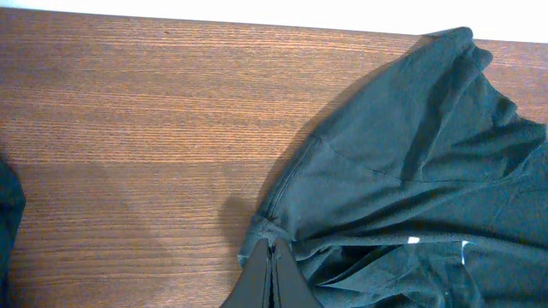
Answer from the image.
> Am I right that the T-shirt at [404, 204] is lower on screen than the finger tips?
No.
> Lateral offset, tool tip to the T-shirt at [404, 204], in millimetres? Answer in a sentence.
Relative to the jaws, the side-to-side position of the T-shirt at [404, 204] is 138 mm to the right.
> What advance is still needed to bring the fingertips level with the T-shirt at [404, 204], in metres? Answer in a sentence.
The axial distance from the jaws to the T-shirt at [404, 204] is 0.170 m.
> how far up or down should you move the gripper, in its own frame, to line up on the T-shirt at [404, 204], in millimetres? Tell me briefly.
Shift 105 mm down.
